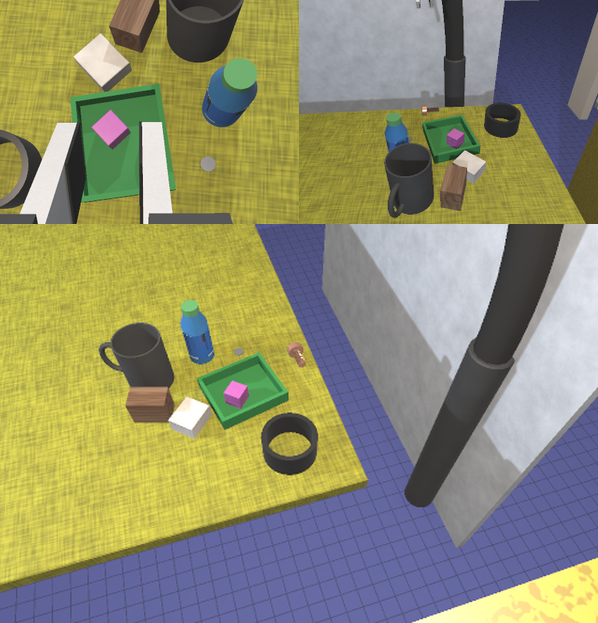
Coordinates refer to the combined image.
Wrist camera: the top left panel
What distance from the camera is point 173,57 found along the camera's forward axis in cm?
46.6

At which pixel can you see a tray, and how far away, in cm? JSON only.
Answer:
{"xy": [124, 156], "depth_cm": 43.3}

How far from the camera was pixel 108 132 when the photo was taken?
41.0 cm

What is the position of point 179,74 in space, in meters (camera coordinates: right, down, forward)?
(0.039, -0.050, 0.459)

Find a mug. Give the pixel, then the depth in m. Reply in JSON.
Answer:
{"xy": [200, 33], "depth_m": 0.383}

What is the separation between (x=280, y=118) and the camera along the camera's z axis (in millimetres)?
437

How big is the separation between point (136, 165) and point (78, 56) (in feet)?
0.51

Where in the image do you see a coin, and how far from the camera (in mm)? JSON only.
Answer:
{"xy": [207, 164], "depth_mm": 426}

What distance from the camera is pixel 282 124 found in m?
0.43

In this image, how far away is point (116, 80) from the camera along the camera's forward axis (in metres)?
0.45

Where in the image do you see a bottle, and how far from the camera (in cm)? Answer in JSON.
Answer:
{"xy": [229, 92], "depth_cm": 33.8}

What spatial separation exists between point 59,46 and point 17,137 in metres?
0.14

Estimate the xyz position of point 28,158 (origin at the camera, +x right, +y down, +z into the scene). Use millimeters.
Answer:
(-139, 53, 394)

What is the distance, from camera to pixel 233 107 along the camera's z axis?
1.158 ft

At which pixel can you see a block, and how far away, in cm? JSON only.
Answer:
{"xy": [111, 130], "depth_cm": 41.0}

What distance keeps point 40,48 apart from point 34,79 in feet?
0.15

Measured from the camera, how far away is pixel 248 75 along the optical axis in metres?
0.32

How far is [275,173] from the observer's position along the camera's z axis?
0.42 m

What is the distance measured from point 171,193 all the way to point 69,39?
0.25 metres
